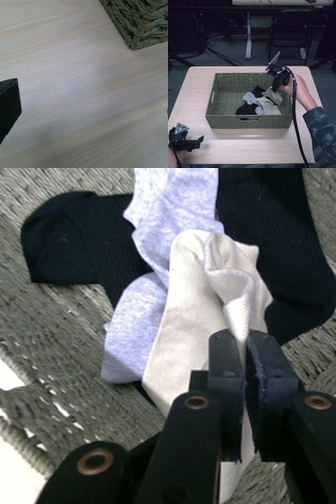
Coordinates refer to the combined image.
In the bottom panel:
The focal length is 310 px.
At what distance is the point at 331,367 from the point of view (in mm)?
232

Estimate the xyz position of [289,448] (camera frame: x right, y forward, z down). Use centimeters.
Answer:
(3.1, 7.4, 2.9)

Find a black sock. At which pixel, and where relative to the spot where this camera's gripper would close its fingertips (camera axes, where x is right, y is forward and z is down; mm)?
(66, 231), offset (-105, 146, -90)

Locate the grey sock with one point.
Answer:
(157,210)

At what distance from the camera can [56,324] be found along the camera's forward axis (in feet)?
0.901

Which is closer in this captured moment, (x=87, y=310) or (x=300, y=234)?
(x=300, y=234)

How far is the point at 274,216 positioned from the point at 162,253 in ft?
0.312

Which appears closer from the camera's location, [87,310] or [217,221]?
[217,221]

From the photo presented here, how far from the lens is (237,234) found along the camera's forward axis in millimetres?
235

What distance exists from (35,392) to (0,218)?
16.6 cm

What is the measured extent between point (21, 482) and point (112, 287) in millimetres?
197

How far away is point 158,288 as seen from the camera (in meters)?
0.227

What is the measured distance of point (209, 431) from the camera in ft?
0.208

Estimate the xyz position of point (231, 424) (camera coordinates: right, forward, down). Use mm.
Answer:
(17, 80, 24)

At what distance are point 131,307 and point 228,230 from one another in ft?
0.320

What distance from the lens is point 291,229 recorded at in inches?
9.00

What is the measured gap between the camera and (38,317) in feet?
0.908

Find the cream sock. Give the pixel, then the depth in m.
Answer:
(196,324), 0.218 m

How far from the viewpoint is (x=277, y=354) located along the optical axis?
9.0 centimetres

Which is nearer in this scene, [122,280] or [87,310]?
[122,280]
